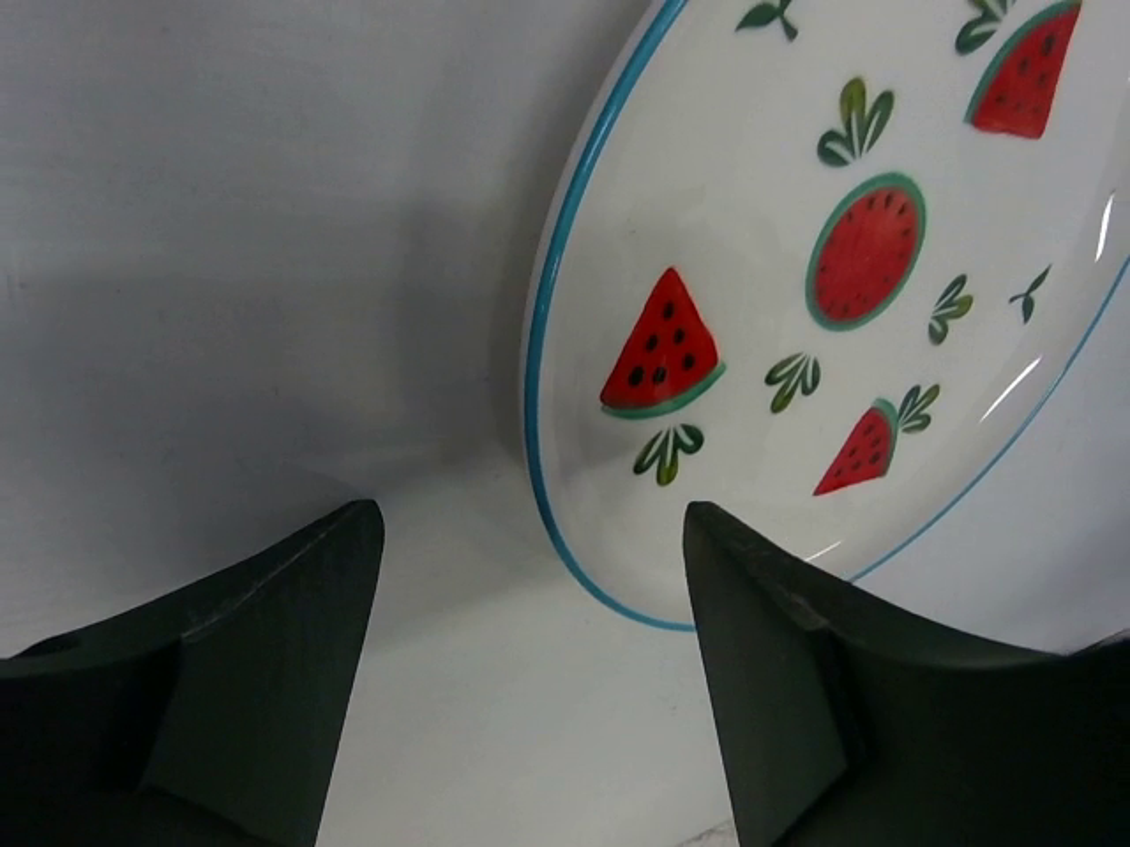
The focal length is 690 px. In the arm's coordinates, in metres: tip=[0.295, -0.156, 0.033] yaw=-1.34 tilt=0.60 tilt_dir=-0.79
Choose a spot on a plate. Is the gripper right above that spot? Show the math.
Plate: pixel (830, 265)
Spot straight below the gripper: (503, 478)
Offset right in the image ≈ 0.087 m
Offset up in the image ≈ 0.038 m
Image right, in the arm's axes = (cos(yaw), sin(yaw)) = (cos(-1.34), sin(-1.34)) = (0.229, -0.973)
Image up, in the arm's axes = (-sin(yaw), cos(yaw)) = (0.973, 0.229)
Move = offset right · image right + offset up · image up = 0.087 · (0.229, -0.973) + 0.038 · (0.973, 0.229) = (0.057, -0.076) m
New position = tip + move = (0.295, -0.156) + (0.057, -0.076) = (0.352, -0.232) m
Length of the move = √(0.057² + (-0.076)²) = 0.095 m
Lined up (within 0.02 m)? 0.095 ≥ 0.02, so no
